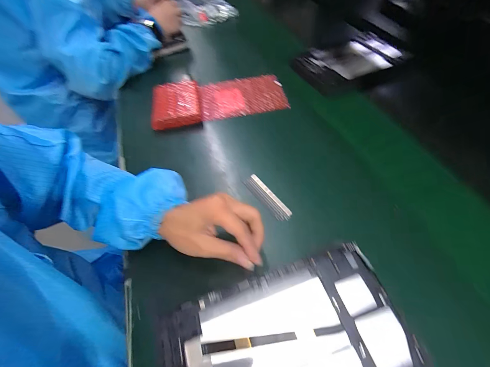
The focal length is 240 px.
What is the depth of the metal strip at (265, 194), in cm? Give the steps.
Opposite edges: (247, 178), (288, 219)
Physical span ≈ 8.8 cm
Apparent span = √((288 - 247)² + (219 - 178)²) = 58 px
Distance from the camera = focal length × physical span / apparent span = 240 × 8.8 / 58 = 36.4 cm
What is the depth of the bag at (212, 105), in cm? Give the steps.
Opposite edges: (151, 109), (282, 86)
Physical span ≈ 27.4 cm
Apparent span = √((282 - 151)² + (109 - 86)²) = 133 px
Distance from the camera = focal length × physical span / apparent span = 240 × 27.4 / 133 = 49.4 cm
